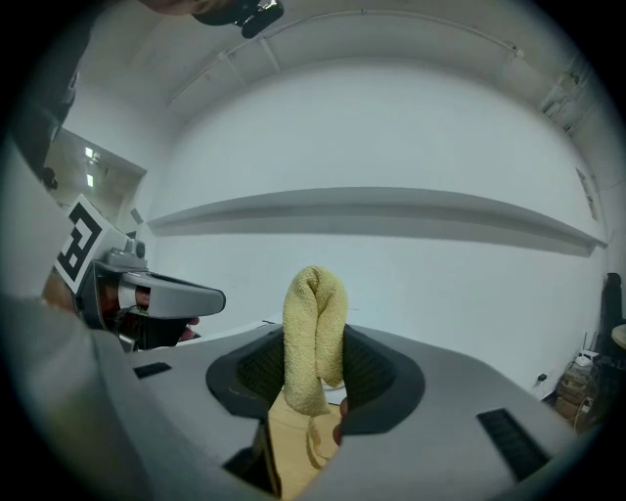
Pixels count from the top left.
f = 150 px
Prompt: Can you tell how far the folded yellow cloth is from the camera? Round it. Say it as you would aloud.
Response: Nine centimetres

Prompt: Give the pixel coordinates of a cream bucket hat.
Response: No cream bucket hat visible

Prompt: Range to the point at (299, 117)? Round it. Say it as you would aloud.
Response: Sixty-nine centimetres

